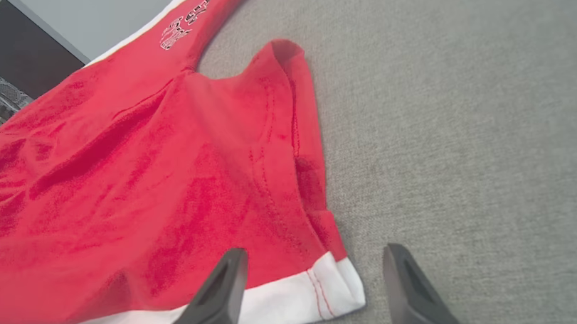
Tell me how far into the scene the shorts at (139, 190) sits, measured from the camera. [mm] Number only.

220

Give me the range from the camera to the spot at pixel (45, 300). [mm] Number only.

187

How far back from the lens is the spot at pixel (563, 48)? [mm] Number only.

128

